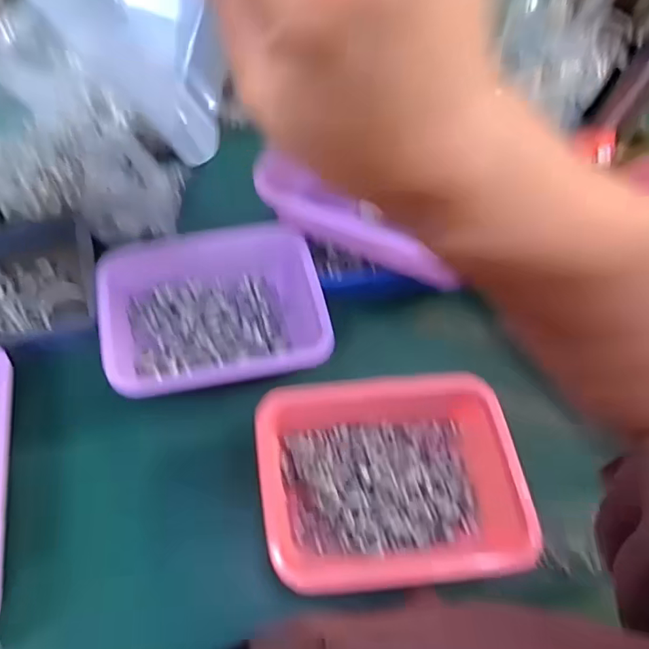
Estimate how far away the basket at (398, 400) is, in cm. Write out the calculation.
Endpoints: (259, 483), (528, 485)
Actual size ≈ 29.3 cm
Size in the image = √((528 - 259)² + (485 - 483)²) = 269 px
Focal length ≈ 510 px
Distance from the camera = focal length · actual size / size in the image = 510 · 29.3 / 269 = 55.6 cm
